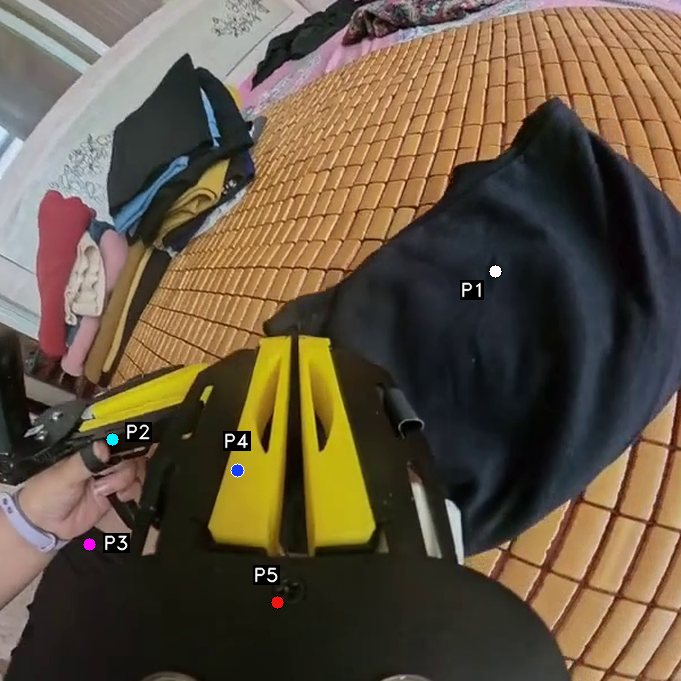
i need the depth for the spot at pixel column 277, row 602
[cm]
4.1 centimetres
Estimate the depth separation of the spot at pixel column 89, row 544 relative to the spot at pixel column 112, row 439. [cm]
8.9 centimetres
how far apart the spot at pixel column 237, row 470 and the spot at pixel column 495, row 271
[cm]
14.9 centimetres
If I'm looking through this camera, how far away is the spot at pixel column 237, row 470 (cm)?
6.7 centimetres
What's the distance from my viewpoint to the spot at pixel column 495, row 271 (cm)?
15.4 centimetres
